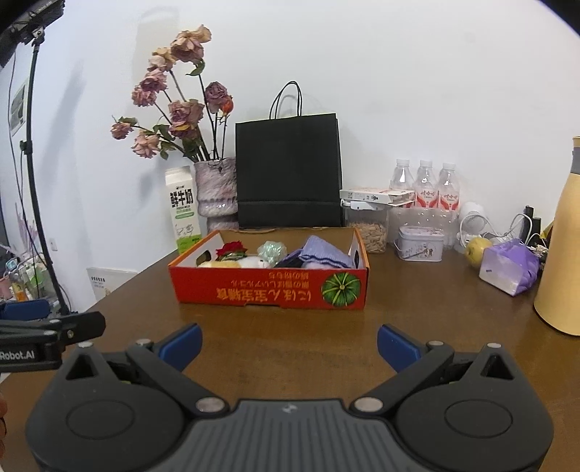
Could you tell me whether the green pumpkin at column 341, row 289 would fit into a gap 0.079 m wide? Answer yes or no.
Yes
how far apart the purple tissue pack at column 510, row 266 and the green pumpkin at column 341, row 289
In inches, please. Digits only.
13.3
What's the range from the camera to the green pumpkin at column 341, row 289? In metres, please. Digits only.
0.389
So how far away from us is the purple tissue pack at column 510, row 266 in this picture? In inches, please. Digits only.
14.9
